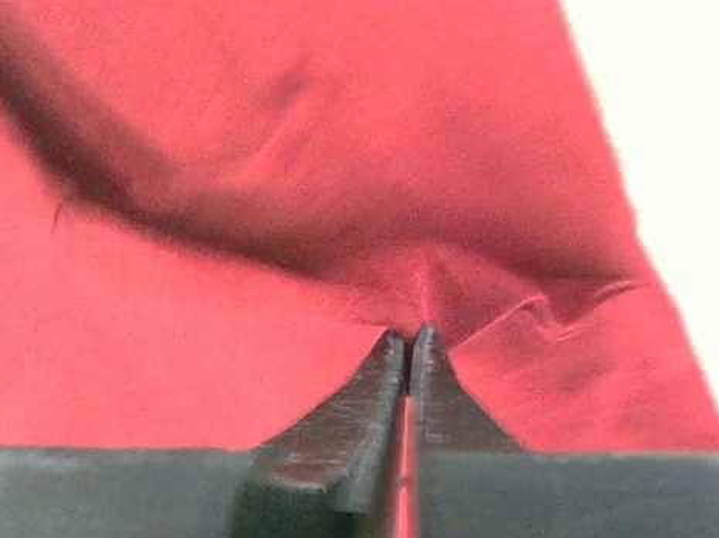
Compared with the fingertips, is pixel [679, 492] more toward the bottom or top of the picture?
bottom
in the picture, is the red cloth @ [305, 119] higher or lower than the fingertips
higher
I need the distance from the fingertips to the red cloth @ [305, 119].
roughly 78 millimetres
